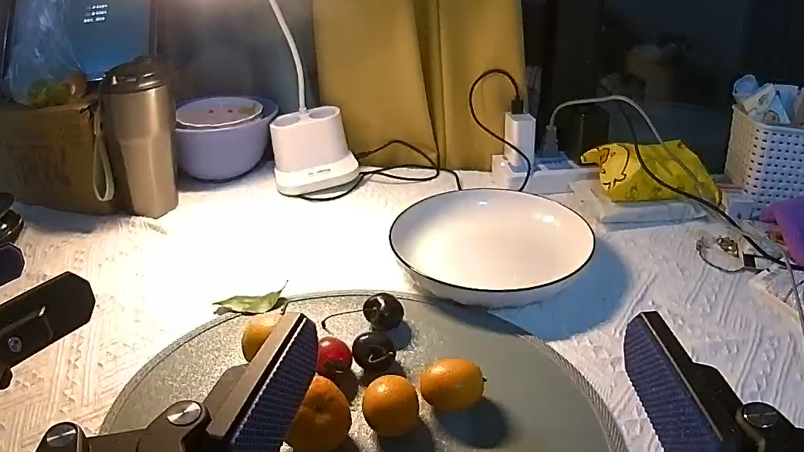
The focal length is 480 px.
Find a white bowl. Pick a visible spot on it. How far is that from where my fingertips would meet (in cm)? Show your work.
Where the fingertips would meet: at (474, 319), depth ≈ 12.9 cm
White bowl: at (474, 245), depth ≈ 43.4 cm
Forward = object depth − fingertip depth = 43.4 − 12.9 = 30.5 cm
Right of the fingertips ≈ 0.2 cm
Down from the fingertips ≈ 1.6 cm
Total distance = √(forward² + right² + down²) = √(30.5² + 0.2² + 1.6²) = 30.5 cm
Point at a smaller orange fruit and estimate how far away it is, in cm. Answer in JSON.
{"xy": [392, 409], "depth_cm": 23.1}
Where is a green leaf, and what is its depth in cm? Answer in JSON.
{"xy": [246, 305], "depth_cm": 33.8}
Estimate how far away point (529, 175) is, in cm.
54.4
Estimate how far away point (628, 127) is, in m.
0.546
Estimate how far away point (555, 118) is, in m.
0.589
